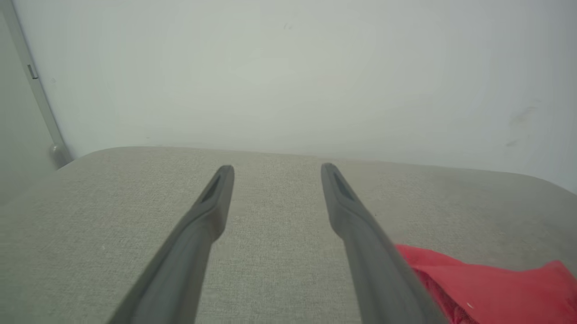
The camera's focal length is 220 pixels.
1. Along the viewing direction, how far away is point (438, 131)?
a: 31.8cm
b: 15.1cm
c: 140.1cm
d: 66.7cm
d
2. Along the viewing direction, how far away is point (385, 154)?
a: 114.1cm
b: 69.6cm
b
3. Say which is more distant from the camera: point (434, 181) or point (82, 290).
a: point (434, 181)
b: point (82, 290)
a
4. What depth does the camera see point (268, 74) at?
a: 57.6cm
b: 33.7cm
a
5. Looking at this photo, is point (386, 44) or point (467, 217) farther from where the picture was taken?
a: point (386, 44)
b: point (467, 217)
a
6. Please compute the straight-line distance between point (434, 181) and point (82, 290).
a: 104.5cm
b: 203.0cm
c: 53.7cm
c
